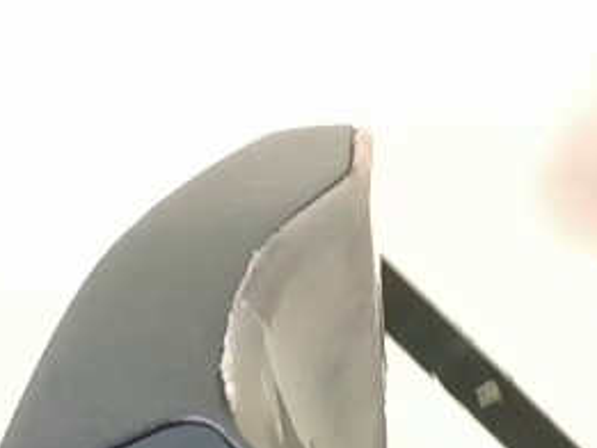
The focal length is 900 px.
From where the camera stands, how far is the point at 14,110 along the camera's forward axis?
0.892 ft

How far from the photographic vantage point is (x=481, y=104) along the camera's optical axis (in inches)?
9.17

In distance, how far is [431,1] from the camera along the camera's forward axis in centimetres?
22.4

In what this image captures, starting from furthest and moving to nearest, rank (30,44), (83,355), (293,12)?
(30,44) > (293,12) > (83,355)

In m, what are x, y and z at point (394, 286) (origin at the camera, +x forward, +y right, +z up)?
(0.266, 0.029, -0.019)

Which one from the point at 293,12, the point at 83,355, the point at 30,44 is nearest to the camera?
the point at 83,355

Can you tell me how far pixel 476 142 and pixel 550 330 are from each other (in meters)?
0.063

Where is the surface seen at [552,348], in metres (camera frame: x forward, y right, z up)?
(0.262, 0.076, -0.037)

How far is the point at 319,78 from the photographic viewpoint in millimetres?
242

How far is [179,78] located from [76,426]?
7.36 inches

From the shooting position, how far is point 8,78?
0.876ft

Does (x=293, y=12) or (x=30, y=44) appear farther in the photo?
(x=30, y=44)

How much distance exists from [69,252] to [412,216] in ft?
0.369

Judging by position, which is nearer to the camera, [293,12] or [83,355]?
[83,355]

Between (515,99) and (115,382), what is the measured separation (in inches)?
6.86

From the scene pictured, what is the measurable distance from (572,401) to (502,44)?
11.4cm

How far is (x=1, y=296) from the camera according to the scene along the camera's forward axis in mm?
308

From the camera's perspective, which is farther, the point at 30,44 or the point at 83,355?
the point at 30,44

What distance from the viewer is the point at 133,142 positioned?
26.6cm

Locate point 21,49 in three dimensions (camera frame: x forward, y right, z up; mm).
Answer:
(261, -79, 50)

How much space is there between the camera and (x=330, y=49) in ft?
0.777

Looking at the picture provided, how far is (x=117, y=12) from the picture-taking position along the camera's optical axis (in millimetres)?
248

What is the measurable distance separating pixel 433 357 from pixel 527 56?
0.100 metres
